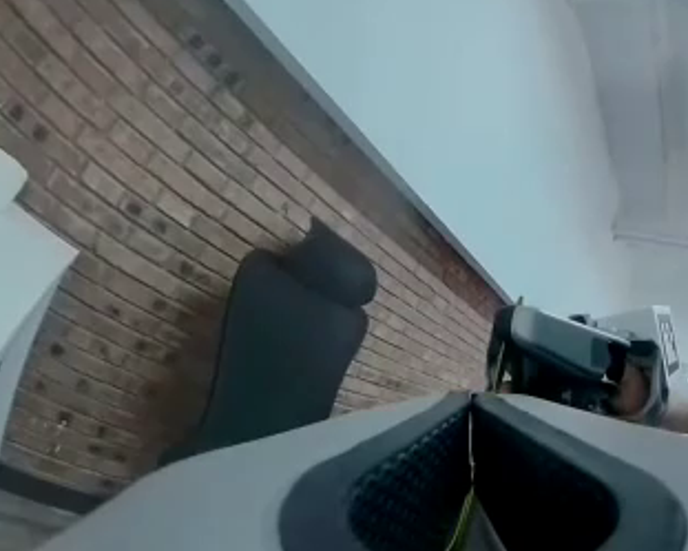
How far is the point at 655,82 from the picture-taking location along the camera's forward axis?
1.287 m

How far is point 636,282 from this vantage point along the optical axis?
319.4 centimetres

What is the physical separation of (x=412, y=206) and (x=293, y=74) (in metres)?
0.669

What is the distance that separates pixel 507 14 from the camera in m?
1.066

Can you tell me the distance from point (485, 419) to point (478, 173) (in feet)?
4.362

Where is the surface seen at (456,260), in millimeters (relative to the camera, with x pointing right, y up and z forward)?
(520, 67, 1511)

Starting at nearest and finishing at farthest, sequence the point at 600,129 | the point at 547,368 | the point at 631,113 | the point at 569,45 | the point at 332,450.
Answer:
the point at 332,450, the point at 547,368, the point at 569,45, the point at 631,113, the point at 600,129

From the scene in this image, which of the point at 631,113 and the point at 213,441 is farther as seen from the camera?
the point at 631,113

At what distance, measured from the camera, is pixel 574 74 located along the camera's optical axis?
1483 millimetres

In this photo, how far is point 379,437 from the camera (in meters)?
0.087

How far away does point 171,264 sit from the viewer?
0.896m

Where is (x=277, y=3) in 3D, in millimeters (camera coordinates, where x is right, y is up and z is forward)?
(-209, 637, 692)

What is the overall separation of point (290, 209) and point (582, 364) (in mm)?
951

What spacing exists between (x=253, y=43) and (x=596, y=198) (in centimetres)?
261.5

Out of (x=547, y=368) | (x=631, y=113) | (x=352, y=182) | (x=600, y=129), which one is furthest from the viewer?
(x=600, y=129)

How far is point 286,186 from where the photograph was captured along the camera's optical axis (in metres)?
1.002

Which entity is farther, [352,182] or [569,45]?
[569,45]

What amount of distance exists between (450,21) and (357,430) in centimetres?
130.6

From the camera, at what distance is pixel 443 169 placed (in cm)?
113.1

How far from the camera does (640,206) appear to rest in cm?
232.1

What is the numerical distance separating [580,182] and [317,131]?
1.923 meters

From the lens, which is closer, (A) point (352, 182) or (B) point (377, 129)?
(B) point (377, 129)

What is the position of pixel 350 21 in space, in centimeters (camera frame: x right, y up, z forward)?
(-2.8, 68.9, 79.0)
